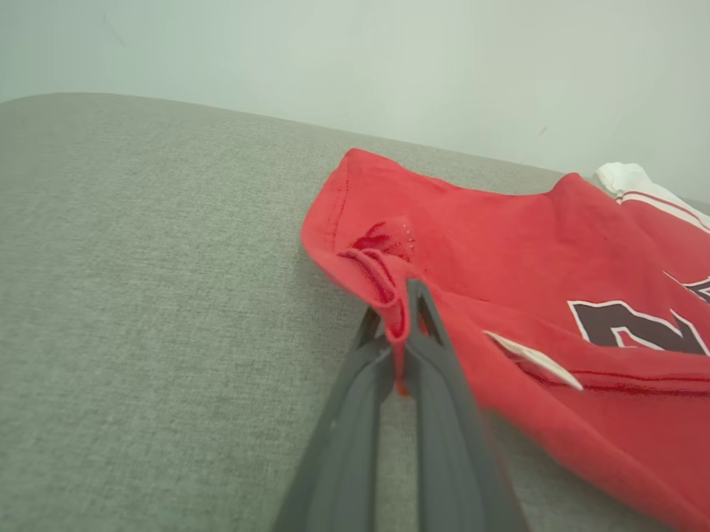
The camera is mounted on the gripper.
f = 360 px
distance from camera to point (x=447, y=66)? 48.0 cm.
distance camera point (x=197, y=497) 11.1 cm.
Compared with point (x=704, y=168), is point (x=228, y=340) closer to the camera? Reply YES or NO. YES.
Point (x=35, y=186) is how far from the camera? 21.8 cm.
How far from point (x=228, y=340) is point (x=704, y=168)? 74.8 cm.
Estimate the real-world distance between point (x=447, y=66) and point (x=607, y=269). 38.6 cm.
